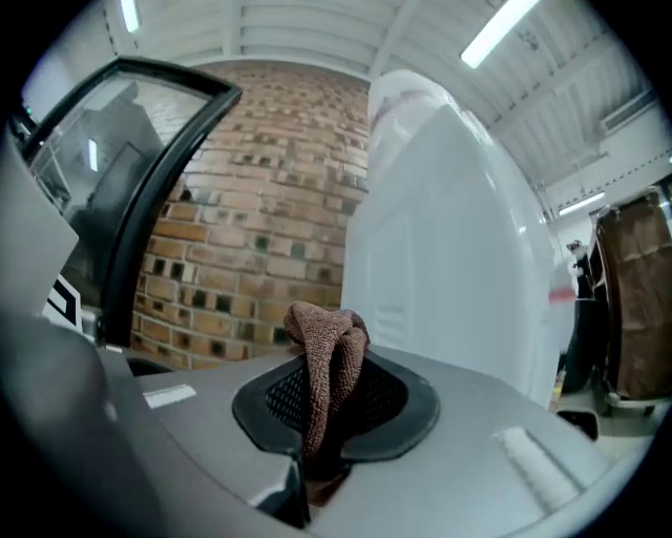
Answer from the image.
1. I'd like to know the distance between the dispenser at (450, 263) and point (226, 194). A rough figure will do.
23 in.
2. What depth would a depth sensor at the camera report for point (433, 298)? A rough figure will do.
4 in.
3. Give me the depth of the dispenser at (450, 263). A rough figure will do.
4 in.
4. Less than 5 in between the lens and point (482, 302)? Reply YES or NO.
YES.
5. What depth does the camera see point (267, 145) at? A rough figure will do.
19 in.
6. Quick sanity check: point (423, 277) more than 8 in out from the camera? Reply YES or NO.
NO.
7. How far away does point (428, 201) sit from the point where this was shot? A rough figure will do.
5 in.
